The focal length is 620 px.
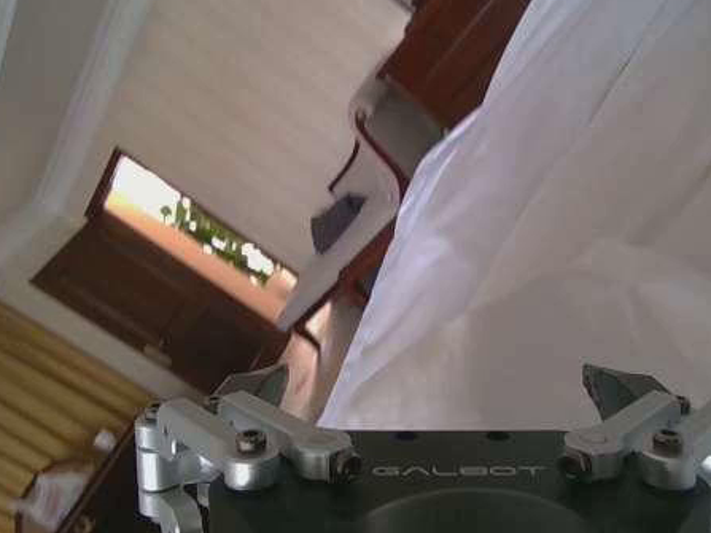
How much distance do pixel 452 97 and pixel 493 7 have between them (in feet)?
1.67

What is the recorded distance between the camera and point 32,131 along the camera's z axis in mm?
4206

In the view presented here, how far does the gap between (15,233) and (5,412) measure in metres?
1.33

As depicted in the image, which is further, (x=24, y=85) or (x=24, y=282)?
(x=24, y=282)

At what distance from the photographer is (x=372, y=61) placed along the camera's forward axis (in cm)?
359.7

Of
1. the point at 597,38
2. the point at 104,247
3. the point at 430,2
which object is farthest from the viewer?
the point at 104,247

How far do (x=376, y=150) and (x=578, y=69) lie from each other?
261.0cm

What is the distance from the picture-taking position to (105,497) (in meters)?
3.27

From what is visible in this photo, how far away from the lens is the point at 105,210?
5206mm

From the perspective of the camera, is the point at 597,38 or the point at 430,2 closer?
the point at 597,38

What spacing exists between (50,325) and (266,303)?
1.70 metres

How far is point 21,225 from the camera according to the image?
5.02m

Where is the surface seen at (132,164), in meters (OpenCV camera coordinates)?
(-1.654, -0.768, 4.766)

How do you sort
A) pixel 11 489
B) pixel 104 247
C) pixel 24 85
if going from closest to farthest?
pixel 24 85 → pixel 11 489 → pixel 104 247

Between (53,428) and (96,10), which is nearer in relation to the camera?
(96,10)

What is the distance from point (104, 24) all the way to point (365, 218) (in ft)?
6.72

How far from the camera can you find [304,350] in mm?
4726

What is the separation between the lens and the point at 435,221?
1.857 feet

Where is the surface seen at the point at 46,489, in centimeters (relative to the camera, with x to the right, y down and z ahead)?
(-164.6, 119.2, 354.1)

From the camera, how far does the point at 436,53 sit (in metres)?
3.00

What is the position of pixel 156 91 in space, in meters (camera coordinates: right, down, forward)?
(-1.321, -1.176, 4.222)

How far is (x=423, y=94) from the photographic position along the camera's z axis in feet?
10.40

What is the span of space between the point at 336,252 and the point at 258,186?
92.0cm
